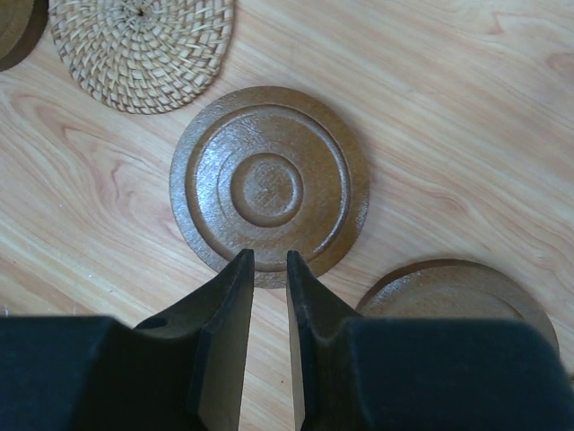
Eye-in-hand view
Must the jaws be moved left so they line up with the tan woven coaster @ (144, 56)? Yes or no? Yes
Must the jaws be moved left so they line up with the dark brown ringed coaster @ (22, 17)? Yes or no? Yes
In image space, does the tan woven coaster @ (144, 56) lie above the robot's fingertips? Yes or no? Yes
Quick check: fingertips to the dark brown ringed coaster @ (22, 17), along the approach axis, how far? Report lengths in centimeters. 13.0 centimeters
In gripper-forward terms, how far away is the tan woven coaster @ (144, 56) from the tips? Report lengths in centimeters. 10.7 centimeters
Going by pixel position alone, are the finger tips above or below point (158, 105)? Below
